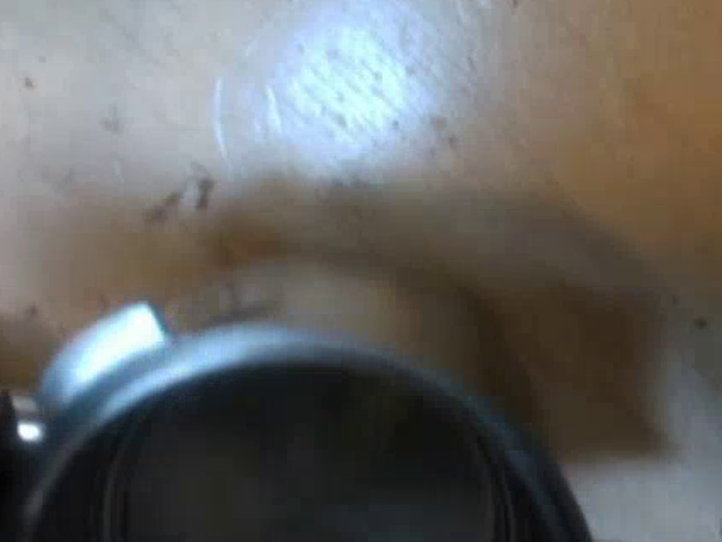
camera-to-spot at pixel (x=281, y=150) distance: 12.7 cm.
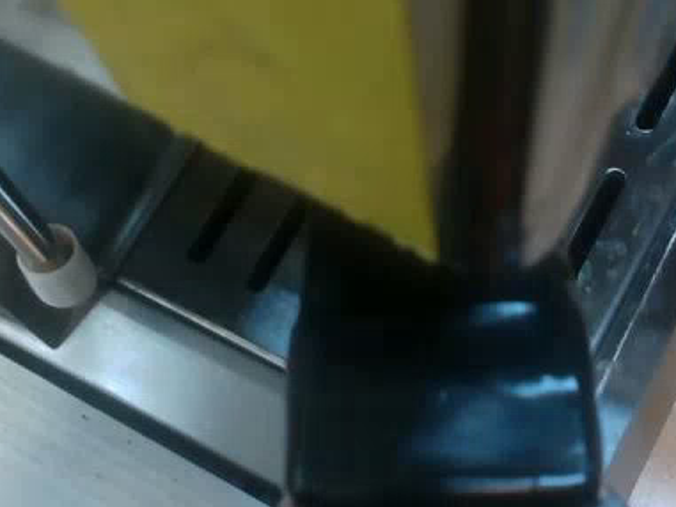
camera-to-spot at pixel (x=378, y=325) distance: 9.3 cm.
